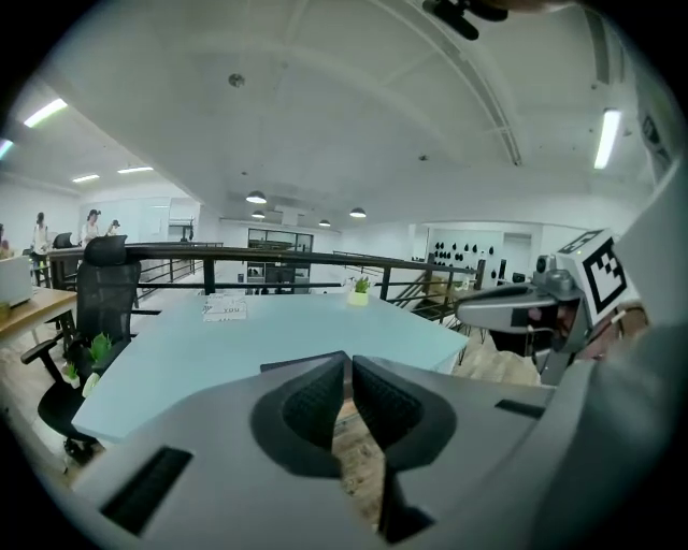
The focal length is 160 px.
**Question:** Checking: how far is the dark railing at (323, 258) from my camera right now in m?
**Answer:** 1.13m

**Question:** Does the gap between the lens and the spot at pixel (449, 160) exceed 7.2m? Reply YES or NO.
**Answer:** NO

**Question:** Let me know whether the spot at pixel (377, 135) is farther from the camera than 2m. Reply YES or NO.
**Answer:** YES

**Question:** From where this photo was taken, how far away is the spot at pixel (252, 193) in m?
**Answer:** 3.35m

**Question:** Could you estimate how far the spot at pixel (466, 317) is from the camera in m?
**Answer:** 0.15m

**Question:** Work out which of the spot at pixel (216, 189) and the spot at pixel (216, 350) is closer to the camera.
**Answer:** The spot at pixel (216, 350)

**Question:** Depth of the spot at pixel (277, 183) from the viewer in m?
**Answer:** 4.40m

